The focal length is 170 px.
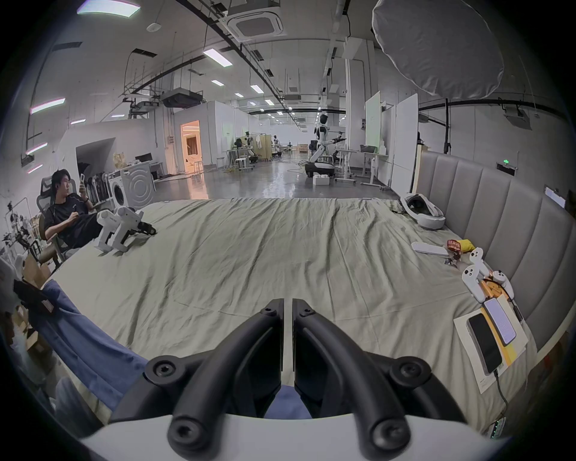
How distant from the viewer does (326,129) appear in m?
3.407

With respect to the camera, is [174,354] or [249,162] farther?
[249,162]

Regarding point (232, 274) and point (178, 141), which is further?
point (178, 141)

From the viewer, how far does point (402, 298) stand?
320 mm

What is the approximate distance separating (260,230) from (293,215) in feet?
0.592

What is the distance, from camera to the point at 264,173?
4.788 m

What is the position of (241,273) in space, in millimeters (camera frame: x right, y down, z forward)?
(-119, 108, 420)

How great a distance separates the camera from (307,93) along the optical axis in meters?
5.559

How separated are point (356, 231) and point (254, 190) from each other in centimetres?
302.2

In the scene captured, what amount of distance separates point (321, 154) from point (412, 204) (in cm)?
343.9

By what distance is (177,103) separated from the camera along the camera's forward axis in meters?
4.348

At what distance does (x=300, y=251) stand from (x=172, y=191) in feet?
15.829

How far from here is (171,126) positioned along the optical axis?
204.81 inches

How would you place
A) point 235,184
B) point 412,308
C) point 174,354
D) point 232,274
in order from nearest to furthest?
point 174,354 → point 412,308 → point 232,274 → point 235,184

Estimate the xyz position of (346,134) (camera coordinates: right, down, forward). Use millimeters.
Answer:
(1918, -3156, 4808)

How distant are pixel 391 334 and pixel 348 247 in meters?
0.301

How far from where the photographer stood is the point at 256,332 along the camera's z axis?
6.9cm

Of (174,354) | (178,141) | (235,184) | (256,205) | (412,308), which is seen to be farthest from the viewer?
(178,141)

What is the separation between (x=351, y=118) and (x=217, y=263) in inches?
232.11

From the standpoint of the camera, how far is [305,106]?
5.831 m

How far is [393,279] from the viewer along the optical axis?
379mm

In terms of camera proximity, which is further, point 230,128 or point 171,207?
point 230,128

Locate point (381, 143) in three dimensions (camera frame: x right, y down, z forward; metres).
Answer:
(1.960, -1.830, 2.953)
